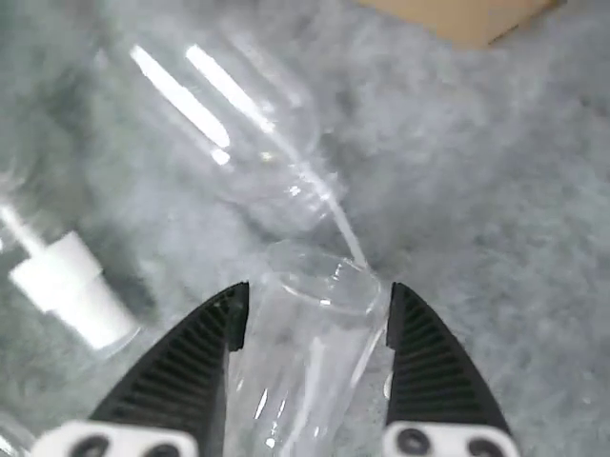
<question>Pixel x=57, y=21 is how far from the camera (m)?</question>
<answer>The camera is 0.147 meters from pixel x=57, y=21.</answer>
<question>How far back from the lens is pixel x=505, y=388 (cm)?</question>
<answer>That's 16.7 centimeters.</answer>
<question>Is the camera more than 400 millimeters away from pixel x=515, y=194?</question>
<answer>No</answer>
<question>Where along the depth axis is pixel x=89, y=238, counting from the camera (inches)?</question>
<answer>The depth is 6.3 inches.</answer>
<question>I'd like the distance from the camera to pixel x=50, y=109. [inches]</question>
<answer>The camera is 6.0 inches from pixel x=50, y=109.</answer>
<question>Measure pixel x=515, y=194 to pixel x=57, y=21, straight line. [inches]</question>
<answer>I'd say 6.7 inches.</answer>
